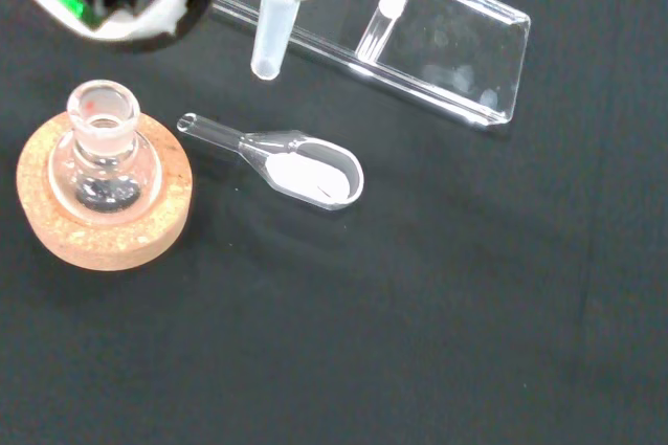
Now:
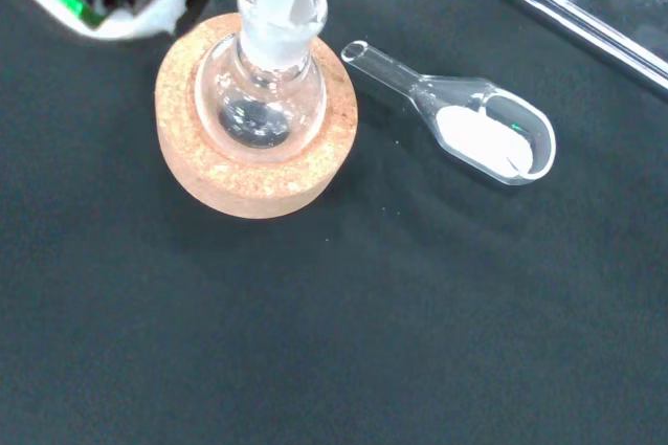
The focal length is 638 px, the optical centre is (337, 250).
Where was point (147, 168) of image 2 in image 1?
[20, 242]
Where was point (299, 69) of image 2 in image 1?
[131, 149]
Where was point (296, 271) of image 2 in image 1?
[161, 307]
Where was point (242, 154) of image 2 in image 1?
[97, 220]
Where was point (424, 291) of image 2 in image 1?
[272, 306]
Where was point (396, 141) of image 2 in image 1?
[236, 189]
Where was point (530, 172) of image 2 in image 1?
[348, 197]
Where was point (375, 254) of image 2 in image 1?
[227, 283]
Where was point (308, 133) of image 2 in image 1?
[151, 195]
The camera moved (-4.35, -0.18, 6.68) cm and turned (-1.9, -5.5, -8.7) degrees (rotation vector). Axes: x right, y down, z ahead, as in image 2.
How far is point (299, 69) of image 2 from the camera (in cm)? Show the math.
Same point in image 1: (131, 149)
Lens distortion: small
With the camera's turn undone = (131, 149) rotated by (1.9, 5.5, 8.7) degrees = (214, 105)
Parallax in x = 214 - 299 = -85 px
Pixels from centre = 214 - 337 = -123 px
Depth = (focal length * move right - pixels from centre * move ahead) / parallax = (638 * (-4.35) - (-123) * 6.68) / (-85) = (-2775.3 - (-821.64)) / (-85) = -1953.66 / (-85) = 23.0 cm
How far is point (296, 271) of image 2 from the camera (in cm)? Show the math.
Same point in image 1: (161, 307)
Lens distortion: small
With the camera's turn undone = (161, 307) rotated by (1.9, 5.5, 8.7) degrees = (221, 263)
Parallax in x = 221 - 296 = -75 px
Pixels from centre = 221 - 337 = -116 px
Depth = (focal length * move right - pixels from centre * move ahead) / parallax = (638 * (-4.35) - (-116) * 6.68) / (-75) = (-2775.3 - (-774.88)) / (-75) = -2000.42 / (-75) = 26.7 cm
